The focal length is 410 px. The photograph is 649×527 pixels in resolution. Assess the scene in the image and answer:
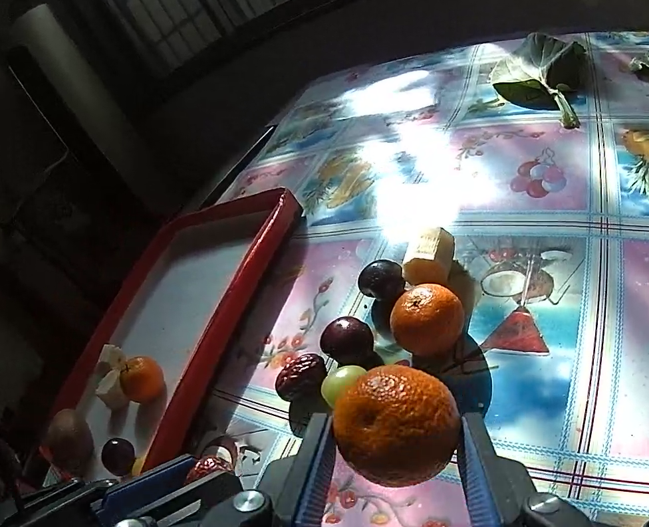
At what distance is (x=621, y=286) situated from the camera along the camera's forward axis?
0.17 m

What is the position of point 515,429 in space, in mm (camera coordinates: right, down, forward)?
(81, 70, 150)

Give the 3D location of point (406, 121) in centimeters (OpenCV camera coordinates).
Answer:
(8.3, -15.6, 41.9)

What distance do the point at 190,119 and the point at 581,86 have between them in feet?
5.95

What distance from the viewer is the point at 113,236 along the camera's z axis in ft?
5.54

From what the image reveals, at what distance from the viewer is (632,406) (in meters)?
0.13

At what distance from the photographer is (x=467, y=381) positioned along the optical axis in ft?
0.59

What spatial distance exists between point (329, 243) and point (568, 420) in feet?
0.71

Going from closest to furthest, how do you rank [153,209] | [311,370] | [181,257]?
[311,370], [181,257], [153,209]

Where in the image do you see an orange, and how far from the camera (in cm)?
(395,424), 10.3 cm

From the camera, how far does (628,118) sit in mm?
258

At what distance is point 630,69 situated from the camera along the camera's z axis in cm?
29.8

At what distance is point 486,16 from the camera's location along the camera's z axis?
102.0 cm

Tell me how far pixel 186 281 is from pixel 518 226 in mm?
307

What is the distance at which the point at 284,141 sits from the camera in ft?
1.81

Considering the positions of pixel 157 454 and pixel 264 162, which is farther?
pixel 264 162

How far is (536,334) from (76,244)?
1.80 meters

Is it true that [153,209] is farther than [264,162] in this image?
Yes
